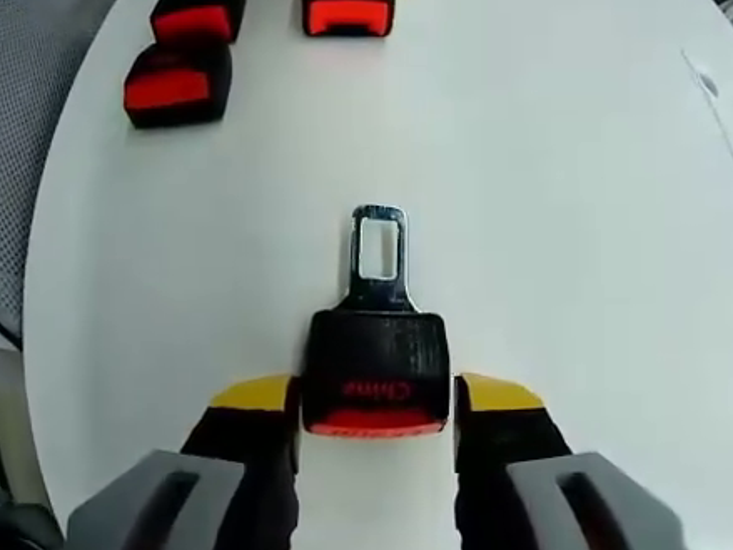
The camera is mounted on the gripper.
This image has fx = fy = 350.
distance from camera to point column 373, row 96? Answer: 6.6 inches
At what distance from the camera does point column 565, row 239 appear? Answer: 6.6 inches
How far off is point column 92, row 417 from whoever took this picture? Answer: 4.7 inches
Need to know the nearer one: point column 471, row 191 or point column 241, row 288. Answer: point column 241, row 288
From this vantage point, how far off is point column 486, row 189? Answer: 6.5 inches
Tell me how far into the scene point column 296, row 106 sits, measured from the camera. Answer: 6.4 inches
